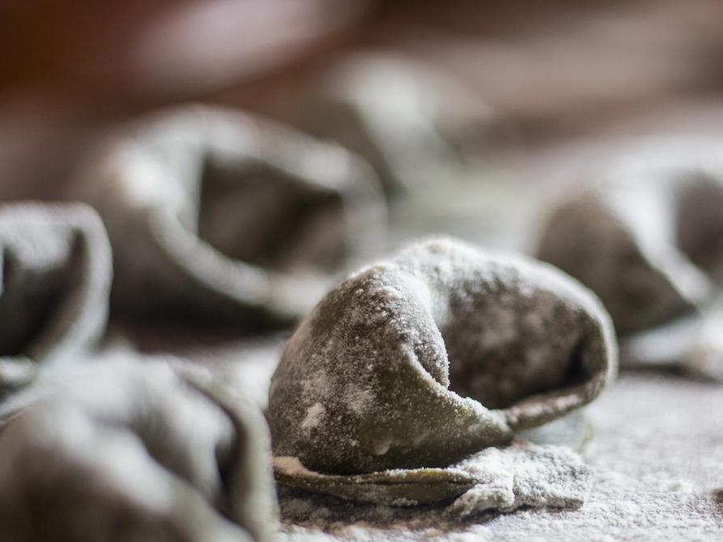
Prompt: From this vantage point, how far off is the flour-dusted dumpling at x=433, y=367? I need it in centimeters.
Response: 12.3 cm

